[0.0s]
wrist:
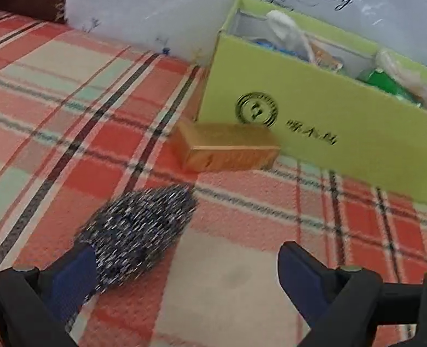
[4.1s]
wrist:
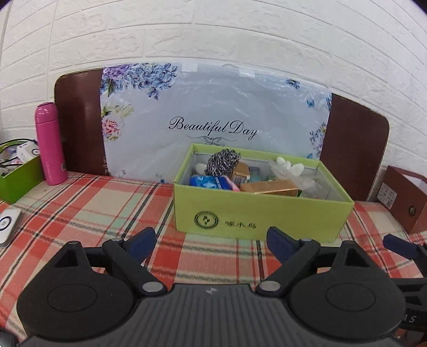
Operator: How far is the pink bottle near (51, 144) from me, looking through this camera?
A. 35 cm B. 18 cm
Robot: A
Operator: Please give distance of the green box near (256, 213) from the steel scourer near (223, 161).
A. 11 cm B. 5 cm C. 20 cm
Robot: A
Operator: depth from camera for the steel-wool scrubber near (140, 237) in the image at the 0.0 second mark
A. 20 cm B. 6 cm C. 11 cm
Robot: A
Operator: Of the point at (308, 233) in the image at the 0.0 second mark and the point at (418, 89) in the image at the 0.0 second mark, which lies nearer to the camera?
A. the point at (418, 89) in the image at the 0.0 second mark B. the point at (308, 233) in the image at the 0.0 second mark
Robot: B
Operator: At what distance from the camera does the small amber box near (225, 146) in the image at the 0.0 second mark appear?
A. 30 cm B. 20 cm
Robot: A
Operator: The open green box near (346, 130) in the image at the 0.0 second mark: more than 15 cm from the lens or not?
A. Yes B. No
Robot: A
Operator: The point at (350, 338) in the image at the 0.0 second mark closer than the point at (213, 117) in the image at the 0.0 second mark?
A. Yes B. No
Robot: A
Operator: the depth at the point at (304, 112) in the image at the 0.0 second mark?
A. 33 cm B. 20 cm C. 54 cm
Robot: A
